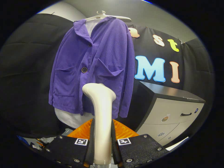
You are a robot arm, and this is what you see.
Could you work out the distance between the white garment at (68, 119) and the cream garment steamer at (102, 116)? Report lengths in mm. around 269 millimetres
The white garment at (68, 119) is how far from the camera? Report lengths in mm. around 280 millimetres
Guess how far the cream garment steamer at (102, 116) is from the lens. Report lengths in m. around 0.123 metres
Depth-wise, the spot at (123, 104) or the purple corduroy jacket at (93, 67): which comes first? the purple corduroy jacket at (93, 67)
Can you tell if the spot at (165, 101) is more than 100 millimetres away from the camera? yes
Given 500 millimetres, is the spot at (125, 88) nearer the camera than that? yes
